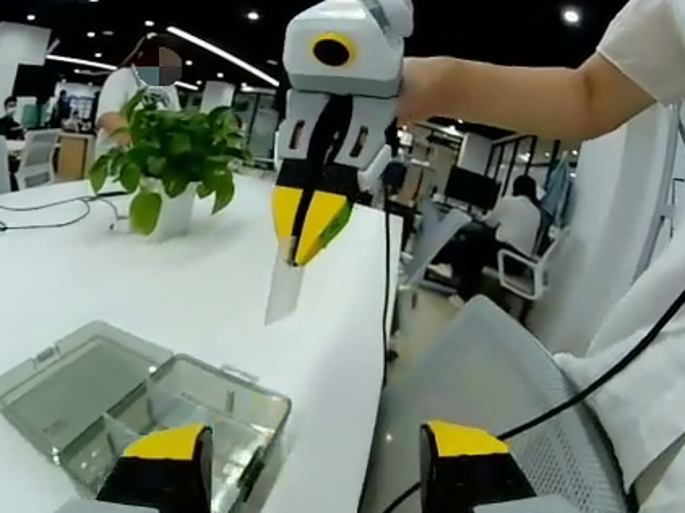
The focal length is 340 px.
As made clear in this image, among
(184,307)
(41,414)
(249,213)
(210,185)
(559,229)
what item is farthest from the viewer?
(559,229)

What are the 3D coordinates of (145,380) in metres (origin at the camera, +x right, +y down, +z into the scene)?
(-0.155, 0.097, 0.225)

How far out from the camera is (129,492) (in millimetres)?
56

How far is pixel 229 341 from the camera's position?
0.39m

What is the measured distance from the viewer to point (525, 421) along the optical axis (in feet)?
0.61

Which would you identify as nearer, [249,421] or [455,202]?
[249,421]

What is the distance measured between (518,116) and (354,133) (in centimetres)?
20.0

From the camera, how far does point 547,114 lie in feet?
0.94

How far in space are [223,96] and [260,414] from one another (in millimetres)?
5931

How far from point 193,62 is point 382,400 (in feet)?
19.77

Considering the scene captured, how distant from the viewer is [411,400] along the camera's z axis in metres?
0.32

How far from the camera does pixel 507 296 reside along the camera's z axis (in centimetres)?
269.9

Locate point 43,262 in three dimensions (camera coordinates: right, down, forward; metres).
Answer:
(-0.491, 0.000, 0.404)

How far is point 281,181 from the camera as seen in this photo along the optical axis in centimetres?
21.2

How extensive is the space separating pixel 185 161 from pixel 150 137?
0.10m

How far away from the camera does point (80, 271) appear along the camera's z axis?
420mm

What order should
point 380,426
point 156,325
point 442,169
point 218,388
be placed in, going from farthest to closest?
point 442,169 → point 156,325 → point 380,426 → point 218,388

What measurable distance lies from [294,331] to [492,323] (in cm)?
26.1

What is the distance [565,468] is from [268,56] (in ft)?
19.14

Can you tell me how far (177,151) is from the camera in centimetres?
57.4

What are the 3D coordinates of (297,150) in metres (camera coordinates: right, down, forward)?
(-0.028, -0.070, 0.217)

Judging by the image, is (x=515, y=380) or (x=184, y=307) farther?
(x=184, y=307)
